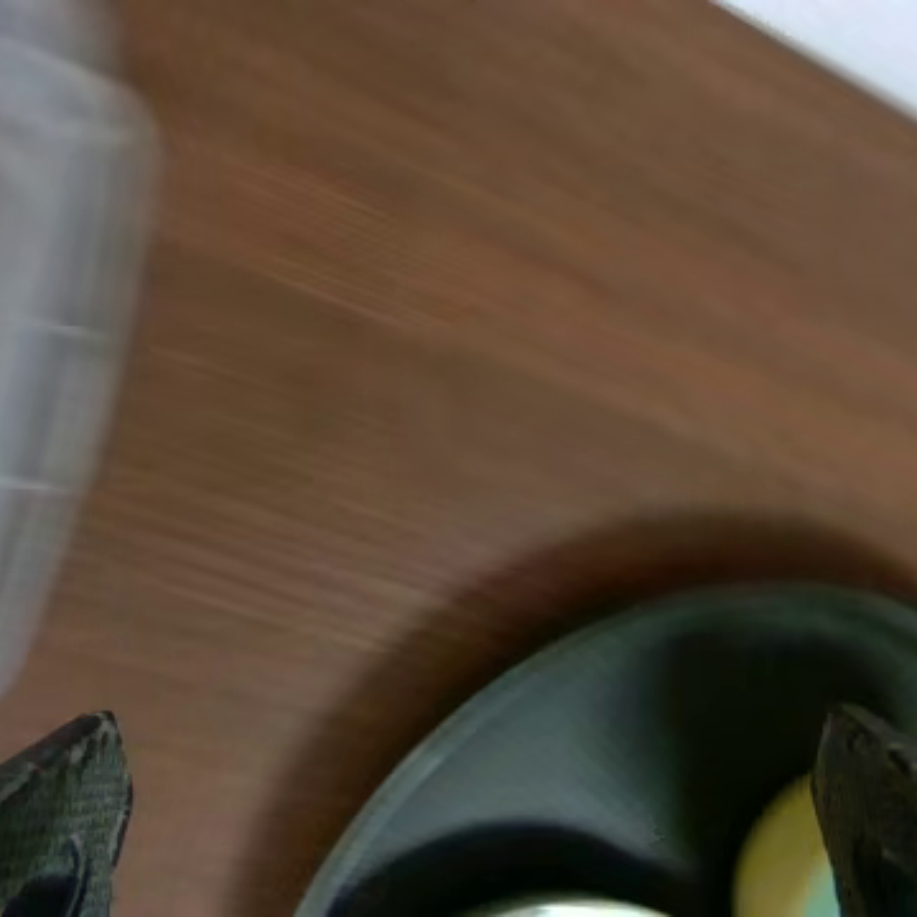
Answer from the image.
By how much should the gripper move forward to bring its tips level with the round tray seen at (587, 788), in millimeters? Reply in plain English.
The gripper's remaining advance to be level with the round tray is 149 mm.
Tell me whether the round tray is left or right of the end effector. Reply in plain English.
Relative to my fingers, the round tray is on my right.
